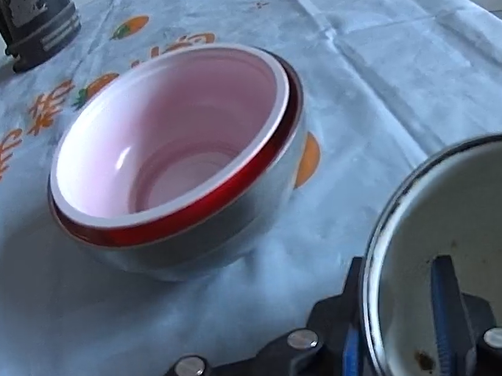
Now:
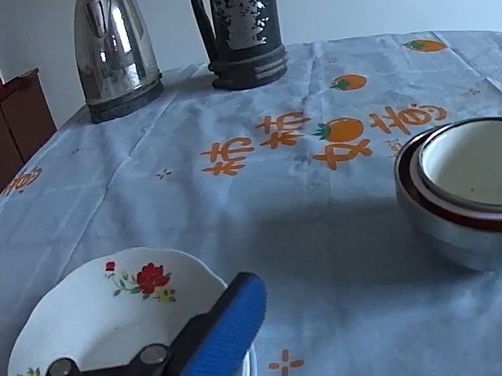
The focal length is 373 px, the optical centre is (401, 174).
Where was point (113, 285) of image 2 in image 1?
out of view
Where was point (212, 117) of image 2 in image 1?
[1, 111]
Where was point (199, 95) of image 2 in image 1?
[2, 85]
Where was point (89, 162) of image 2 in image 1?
out of view
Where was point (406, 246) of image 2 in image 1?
hidden
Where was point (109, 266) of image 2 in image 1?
out of view
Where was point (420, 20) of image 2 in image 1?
out of view
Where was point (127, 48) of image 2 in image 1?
out of view
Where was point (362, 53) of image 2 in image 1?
out of view
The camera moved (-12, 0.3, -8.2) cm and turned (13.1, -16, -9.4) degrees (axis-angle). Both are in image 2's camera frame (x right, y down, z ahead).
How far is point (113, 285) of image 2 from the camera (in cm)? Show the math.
Match in image 1: out of view, so can't triangulate
Depth: about 18.6 cm
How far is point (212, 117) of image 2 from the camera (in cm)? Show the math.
Match in image 1: (1, 111)
Lens distortion: too large to triangulate
Depth: about 45.9 cm
